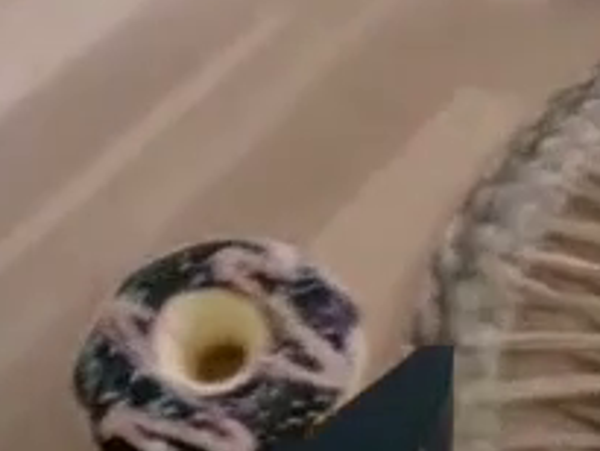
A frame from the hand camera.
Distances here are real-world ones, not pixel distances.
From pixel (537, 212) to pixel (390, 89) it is 3.3 in.
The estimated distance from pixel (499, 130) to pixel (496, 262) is 2.4 in.
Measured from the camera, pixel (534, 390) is 10.7 in away.
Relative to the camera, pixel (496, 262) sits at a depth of 11.8 in.
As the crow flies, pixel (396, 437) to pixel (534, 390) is 7.8 in.
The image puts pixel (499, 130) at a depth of 13.4 in.
